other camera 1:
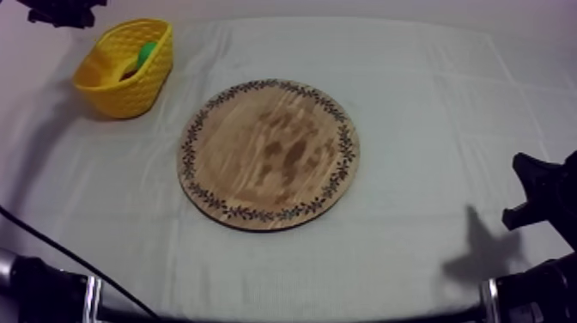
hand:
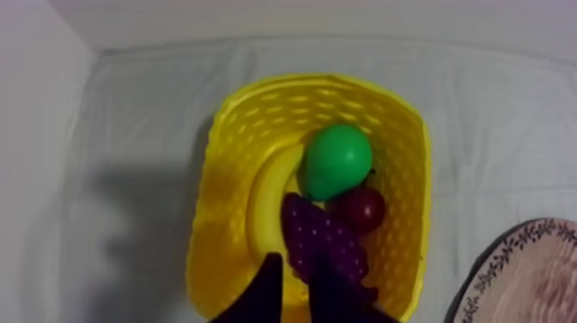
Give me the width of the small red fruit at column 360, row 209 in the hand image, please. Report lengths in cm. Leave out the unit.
4.7

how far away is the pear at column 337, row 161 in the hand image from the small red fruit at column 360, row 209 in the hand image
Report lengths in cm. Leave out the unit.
5.1

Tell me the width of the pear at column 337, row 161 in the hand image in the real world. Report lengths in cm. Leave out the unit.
8.3

